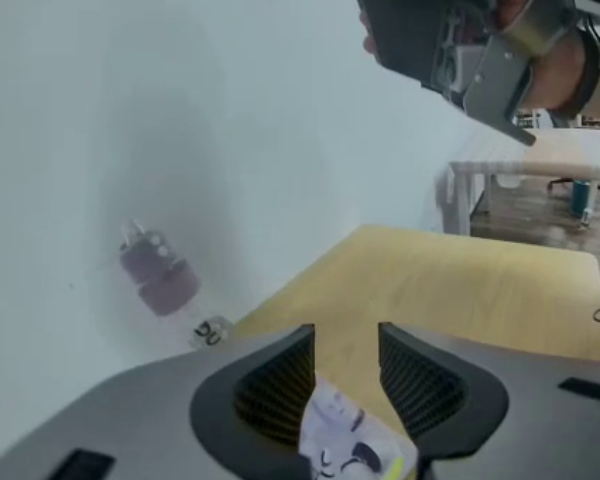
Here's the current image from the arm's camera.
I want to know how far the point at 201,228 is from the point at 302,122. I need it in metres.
They're about 0.335 metres apart.
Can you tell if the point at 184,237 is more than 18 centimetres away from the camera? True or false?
True
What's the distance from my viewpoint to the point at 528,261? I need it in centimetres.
Somewhere near 25.7 centimetres.
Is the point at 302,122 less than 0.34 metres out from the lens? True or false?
False
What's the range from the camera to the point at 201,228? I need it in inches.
I'd estimate 16.5 inches.
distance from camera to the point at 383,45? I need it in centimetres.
Around 10.5 centimetres.
